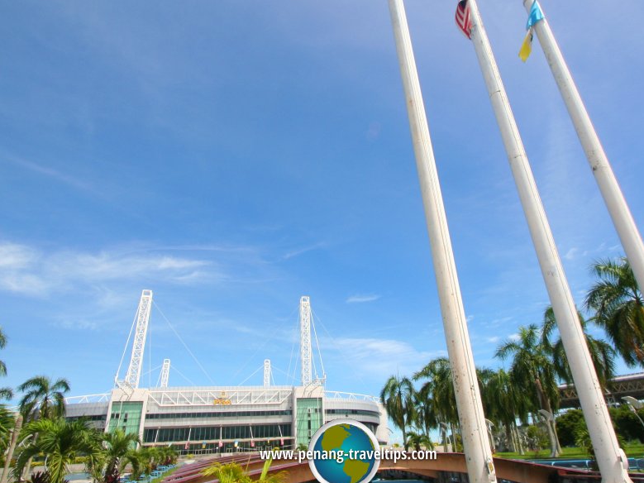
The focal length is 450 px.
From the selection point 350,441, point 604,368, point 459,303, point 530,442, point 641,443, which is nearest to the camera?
point 459,303

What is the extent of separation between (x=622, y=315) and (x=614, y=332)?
1.45 meters

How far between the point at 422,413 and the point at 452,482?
21881mm

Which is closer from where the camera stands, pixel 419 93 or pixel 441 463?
pixel 419 93

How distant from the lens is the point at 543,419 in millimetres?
48848

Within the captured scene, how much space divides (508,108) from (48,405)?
62.0 meters

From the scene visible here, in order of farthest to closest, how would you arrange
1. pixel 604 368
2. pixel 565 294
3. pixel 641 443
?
pixel 641 443 > pixel 604 368 > pixel 565 294

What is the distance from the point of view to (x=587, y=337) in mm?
38012

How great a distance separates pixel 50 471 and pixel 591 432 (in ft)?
61.0

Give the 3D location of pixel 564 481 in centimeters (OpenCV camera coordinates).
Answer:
(1219, 1193, 2238)

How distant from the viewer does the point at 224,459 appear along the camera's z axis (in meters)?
48.6

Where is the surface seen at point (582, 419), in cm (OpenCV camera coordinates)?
(3297, 2225, 5591)

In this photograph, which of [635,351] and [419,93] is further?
[635,351]

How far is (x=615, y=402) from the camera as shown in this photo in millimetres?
76386

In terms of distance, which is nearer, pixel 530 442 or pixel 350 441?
pixel 350 441

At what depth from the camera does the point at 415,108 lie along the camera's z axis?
509 inches

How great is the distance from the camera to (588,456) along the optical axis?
3320cm

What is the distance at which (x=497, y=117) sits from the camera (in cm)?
1493

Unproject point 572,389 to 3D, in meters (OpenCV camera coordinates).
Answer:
(32.79, 19.13, 57.70)

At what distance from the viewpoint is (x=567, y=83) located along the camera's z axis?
1489 cm

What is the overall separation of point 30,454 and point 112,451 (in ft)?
32.4

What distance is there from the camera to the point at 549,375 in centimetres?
4242

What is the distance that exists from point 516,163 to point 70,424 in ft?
65.7
